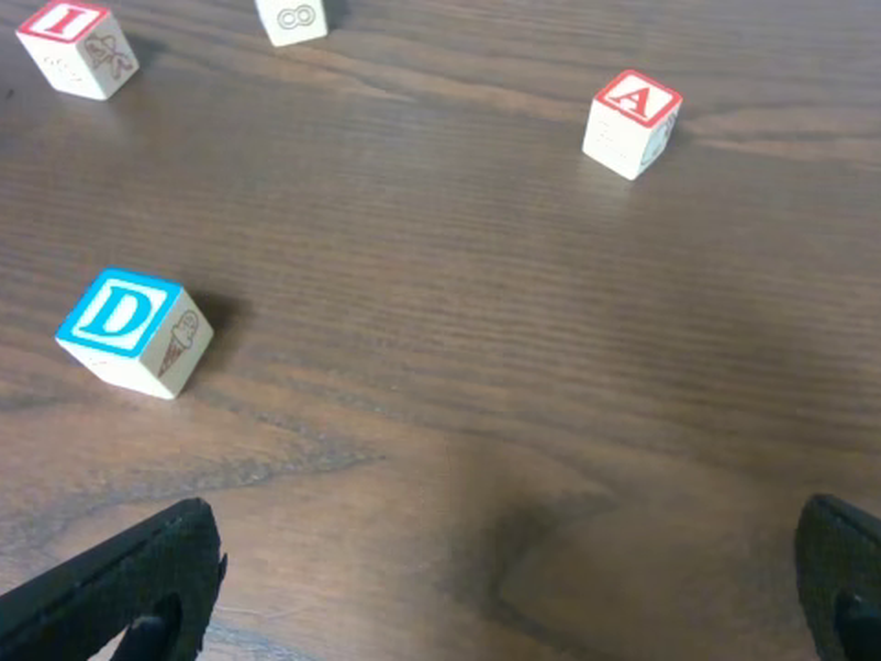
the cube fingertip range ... 209 millimeters
